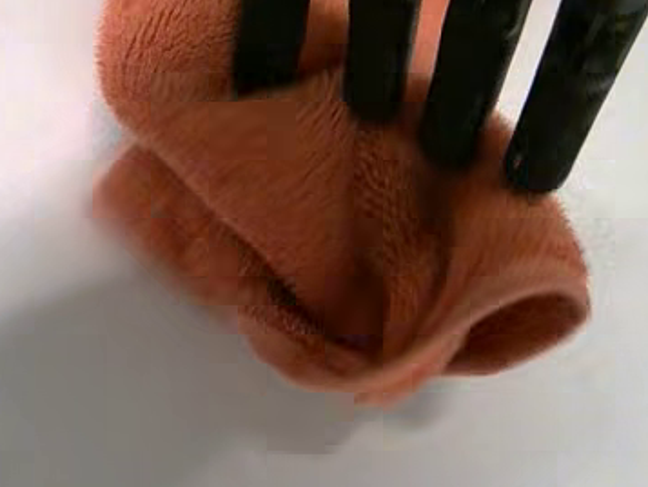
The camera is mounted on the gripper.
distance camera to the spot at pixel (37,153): 0.232 metres
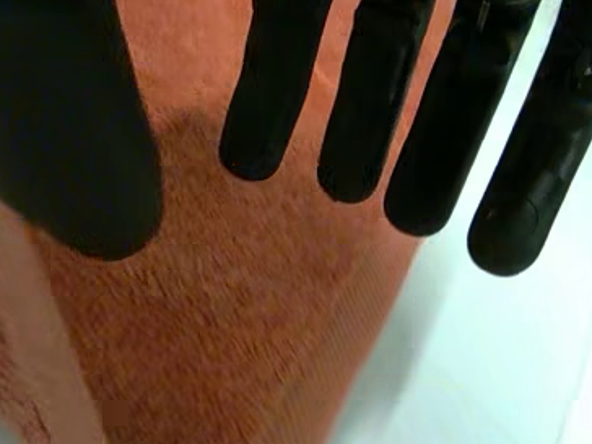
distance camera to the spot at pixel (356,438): 0.165 metres
